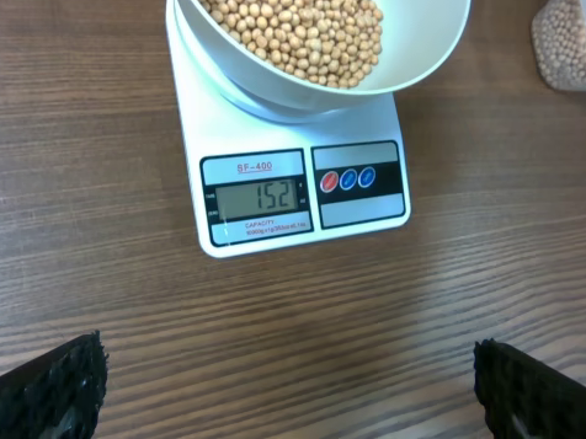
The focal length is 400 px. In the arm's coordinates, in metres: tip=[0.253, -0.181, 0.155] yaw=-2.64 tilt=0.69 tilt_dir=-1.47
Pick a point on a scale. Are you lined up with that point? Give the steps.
Scale: pixel (297, 172)
Going straight down, the gripper lands at: (218, 314)
Gap right in the image: about 0.045 m
Gap up in the image: about 0.092 m
Image right, in the arm's axes = (cos(yaw), sin(yaw)) = (cos(-2.64), sin(-2.64)) = (-0.877, -0.481)
Image up, in the arm's axes = (-sin(yaw), cos(yaw)) = (0.481, -0.877)
Move = gap right * image right + gap up * image up = 0.045 * (-0.877, -0.481) + 0.092 * (0.481, -0.877) = (0.005, -0.102) m
New position = tip + move = (0.253, -0.181) + (0.005, -0.102) = (0.258, -0.283) m
Distance to move = sqrt(0.005^2 + (-0.102)^2) = 0.102 m
Lined up (within 0.02 m)? 0.102 >= 0.02, so no
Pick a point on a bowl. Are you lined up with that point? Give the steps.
Bowl: pixel (424, 22)
Going straight down, the gripper lands at: (218, 314)
Gap right in the image: about 0.107 m
Gap up in the image: about 0.177 m
Image right, in the arm's axes = (cos(yaw), sin(yaw)) = (cos(-2.64), sin(-2.64)) = (-0.877, -0.481)
Image up, in the arm's axes = (-sin(yaw), cos(yaw)) = (0.481, -0.877)
Move = gap right * image right + gap up * image up = 0.107 * (-0.877, -0.481) + 0.177 * (0.481, -0.877) = (-0.009, -0.207) m
New position = tip + move = (0.253, -0.181) + (-0.009, -0.207) = (0.244, -0.388) m
Distance to move = sqrt((-0.009)^2 + (-0.207)^2) = 0.207 m
Lined up (within 0.02 m)? 0.207 >= 0.02, so no
